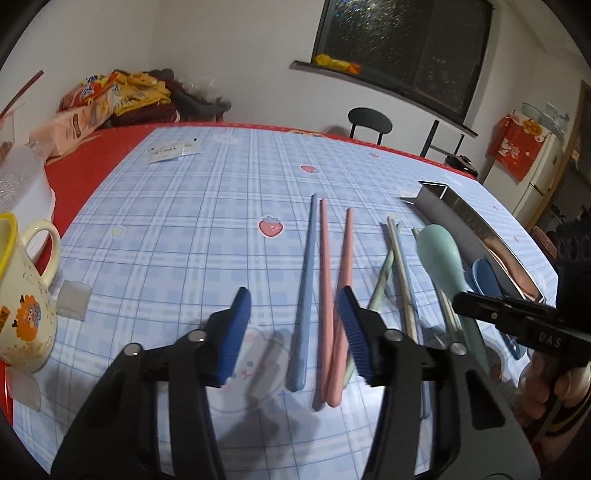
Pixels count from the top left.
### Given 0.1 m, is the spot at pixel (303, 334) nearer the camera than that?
no

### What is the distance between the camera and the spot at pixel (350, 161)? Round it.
around 41 cm

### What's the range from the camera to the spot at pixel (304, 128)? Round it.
around 118 cm

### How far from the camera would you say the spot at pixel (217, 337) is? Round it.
around 8 cm

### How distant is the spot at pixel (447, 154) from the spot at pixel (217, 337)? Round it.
around 193 cm

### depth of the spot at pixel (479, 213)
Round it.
around 41 cm

